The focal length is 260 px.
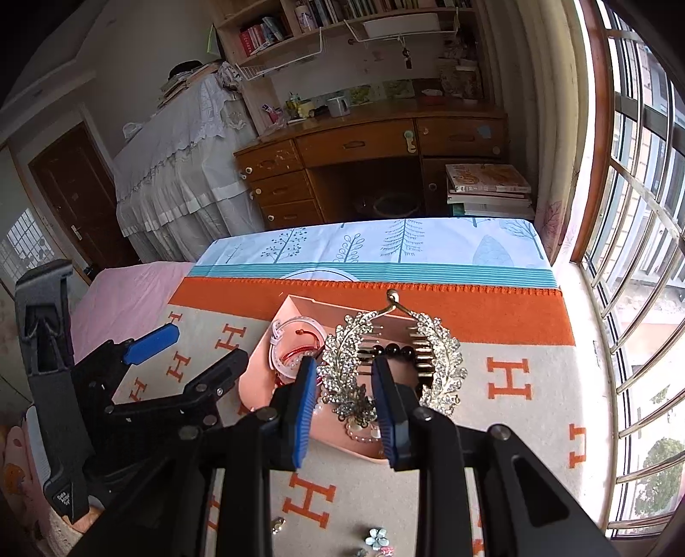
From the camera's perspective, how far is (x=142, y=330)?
25.33 inches

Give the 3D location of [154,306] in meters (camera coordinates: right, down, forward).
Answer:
(-0.625, 0.036, 0.704)

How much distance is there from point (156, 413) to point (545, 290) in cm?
38.0

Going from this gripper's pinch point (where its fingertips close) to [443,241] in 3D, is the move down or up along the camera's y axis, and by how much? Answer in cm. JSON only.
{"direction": "up", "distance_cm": 11.4}

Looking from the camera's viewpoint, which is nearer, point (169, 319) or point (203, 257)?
point (169, 319)

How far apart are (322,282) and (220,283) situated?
20.9 centimetres

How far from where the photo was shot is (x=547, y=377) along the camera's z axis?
19.0 cm

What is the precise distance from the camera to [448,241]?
1.169 ft

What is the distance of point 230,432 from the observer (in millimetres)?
69

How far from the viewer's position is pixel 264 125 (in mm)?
1190

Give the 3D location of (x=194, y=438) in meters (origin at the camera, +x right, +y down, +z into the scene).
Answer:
(-0.046, 0.044, 0.062)

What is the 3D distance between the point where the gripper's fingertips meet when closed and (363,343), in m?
0.02

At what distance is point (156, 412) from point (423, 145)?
101.8 cm

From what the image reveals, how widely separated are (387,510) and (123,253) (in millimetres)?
2784

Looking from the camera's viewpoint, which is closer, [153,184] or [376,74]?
[376,74]

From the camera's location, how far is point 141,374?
34.3 centimetres

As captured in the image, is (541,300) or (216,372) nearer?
(216,372)

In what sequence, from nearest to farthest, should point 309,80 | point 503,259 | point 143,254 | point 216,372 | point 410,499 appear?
point 216,372
point 410,499
point 503,259
point 309,80
point 143,254

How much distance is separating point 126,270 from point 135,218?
2.655 feet

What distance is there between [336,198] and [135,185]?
5.028 feet

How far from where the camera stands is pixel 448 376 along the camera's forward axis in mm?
126

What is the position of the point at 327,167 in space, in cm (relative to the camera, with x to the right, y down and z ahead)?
(-7.8, -61.7, 115.9)

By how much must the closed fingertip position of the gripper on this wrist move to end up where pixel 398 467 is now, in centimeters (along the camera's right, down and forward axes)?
(1.6, 1.6, -6.3)

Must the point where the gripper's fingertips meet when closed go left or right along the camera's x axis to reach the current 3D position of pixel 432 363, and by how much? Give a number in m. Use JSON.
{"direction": "right", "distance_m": 0.046}

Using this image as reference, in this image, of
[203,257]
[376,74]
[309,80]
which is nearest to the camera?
[203,257]

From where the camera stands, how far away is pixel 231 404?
0.27m

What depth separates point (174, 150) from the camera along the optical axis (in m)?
1.09
